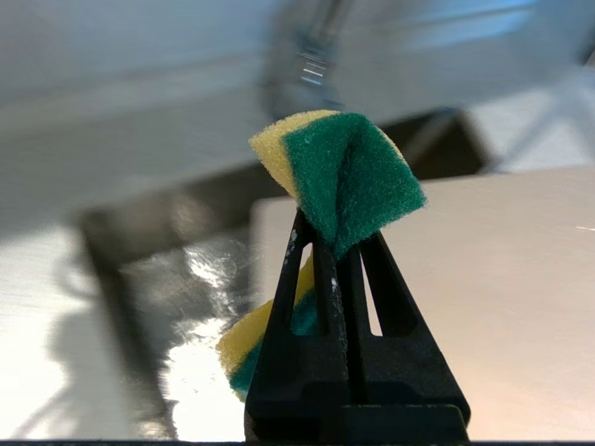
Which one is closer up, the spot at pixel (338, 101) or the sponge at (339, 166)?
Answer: It's the sponge at (339, 166).
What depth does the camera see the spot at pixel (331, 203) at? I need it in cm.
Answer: The depth is 9.5 cm.
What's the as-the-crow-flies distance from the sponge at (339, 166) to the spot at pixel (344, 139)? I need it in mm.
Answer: Somewhere around 7 mm.
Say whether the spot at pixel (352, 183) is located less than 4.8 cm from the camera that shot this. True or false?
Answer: false
